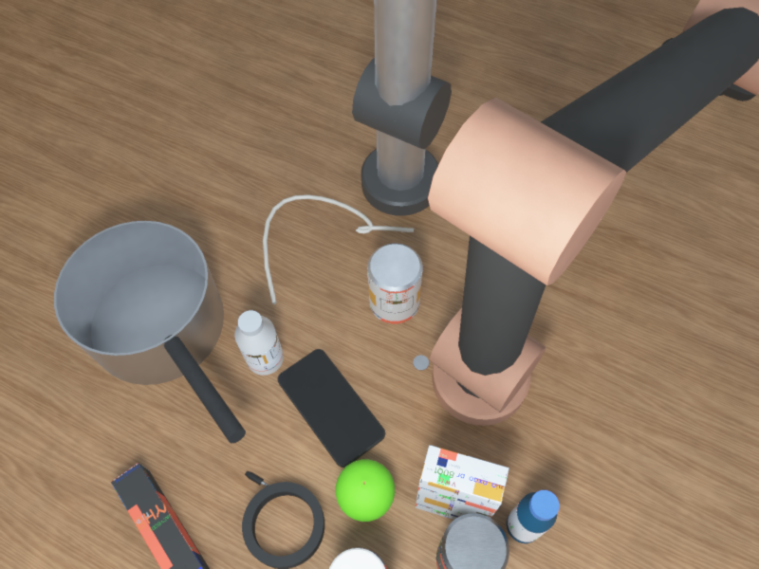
1. depth of the phone near column 331, row 408
(A) 0.937 m
(B) 0.438 m
A
2. What's the length of the vector from the pot near column 143, row 306 to the box near column 459, row 485?
(A) 0.260 m
(B) 0.546 m
(C) 0.124 m
(D) 1.149 m
B
3. What depth would a depth sensor at the camera report for the pot near column 143, row 306?
(A) 0.326 m
(B) 0.184 m
(C) 0.576 m
(D) 1.019 m
D
4. What's the range from the camera to the box near column 459, row 485?
(A) 1.387 m
(B) 0.735 m
B
5. Quick one: depth of point column 511, row 190?
(A) 0.937 m
(B) 0.480 m
B
6. Find the depth of point column 368, row 511.
(A) 0.827 m
(B) 1.392 m
A
7. From this vantage point, how far off is point column 448, row 206?
(A) 0.307 m
(B) 0.516 m
B
